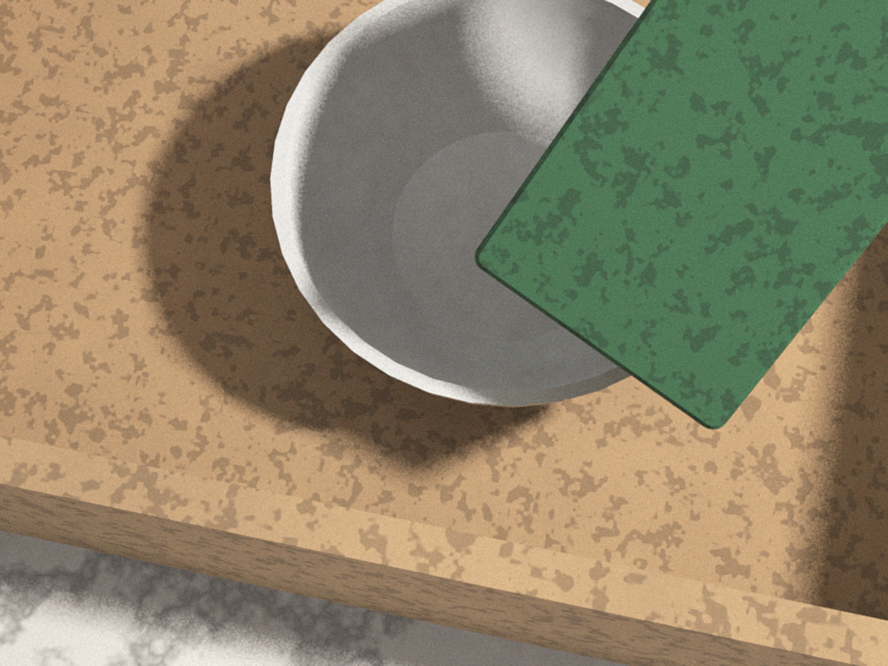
Of the surface at [328, 9] and the surface at [570, 118], the one nearer the lens is the surface at [570, 118].
Of the surface at [630, 15] and the surface at [650, 41], the one nearer the lens is the surface at [650, 41].
Relative to the camera, the surface at [443, 222] sits at a depth of 12.9 inches.
The distance from the camera to the surface at [437, 115] comes out to 13.1 inches.
Between the surface at [570, 118] and the surface at [4, 418], the distance is 6.2 inches.
